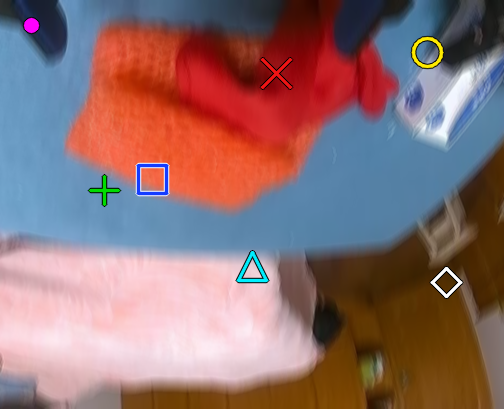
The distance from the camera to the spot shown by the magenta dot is 6.8 cm.
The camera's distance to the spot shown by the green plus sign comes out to 24.3 cm.
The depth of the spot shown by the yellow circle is 19.0 cm.
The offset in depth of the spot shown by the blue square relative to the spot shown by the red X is 4.3 cm.
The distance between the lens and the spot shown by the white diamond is 306.3 cm.
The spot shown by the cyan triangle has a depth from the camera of 46.0 cm.
